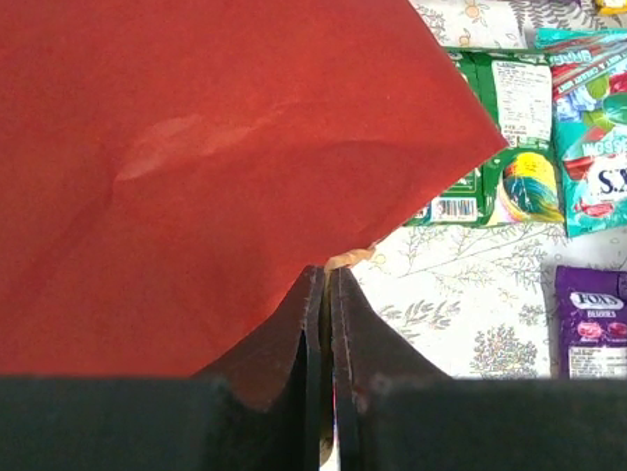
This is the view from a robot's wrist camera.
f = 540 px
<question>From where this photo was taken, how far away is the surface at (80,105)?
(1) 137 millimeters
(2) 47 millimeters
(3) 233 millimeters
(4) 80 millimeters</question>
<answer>3</answer>
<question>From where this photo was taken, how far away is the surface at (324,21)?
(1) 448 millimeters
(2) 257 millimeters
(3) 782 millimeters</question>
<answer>2</answer>
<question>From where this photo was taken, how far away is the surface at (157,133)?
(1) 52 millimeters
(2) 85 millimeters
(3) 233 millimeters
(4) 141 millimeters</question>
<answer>3</answer>
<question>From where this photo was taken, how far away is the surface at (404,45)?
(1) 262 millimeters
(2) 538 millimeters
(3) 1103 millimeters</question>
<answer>1</answer>
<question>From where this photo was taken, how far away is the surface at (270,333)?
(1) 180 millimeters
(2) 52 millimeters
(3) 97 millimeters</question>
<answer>3</answer>
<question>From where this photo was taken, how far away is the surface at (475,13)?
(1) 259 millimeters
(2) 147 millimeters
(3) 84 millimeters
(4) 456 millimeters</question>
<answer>4</answer>
